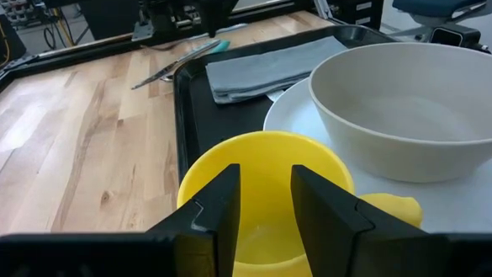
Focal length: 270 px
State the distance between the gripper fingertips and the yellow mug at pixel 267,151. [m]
0.076
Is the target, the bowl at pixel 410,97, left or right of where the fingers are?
right
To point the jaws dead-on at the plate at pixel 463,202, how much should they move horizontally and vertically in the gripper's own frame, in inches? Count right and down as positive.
[6.4, 2.7]
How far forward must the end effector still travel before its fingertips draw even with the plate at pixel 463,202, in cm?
8.1
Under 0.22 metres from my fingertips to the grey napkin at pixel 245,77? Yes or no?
No
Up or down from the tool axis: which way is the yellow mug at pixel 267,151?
down
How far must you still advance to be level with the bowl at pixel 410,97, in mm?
194
